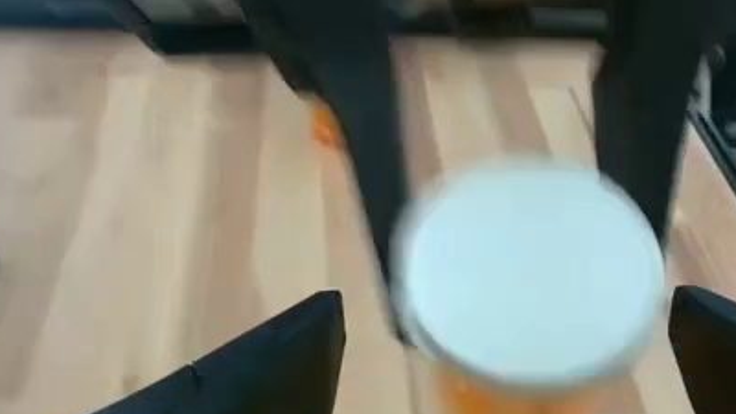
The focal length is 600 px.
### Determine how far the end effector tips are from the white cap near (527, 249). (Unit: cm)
roughly 2.2 cm

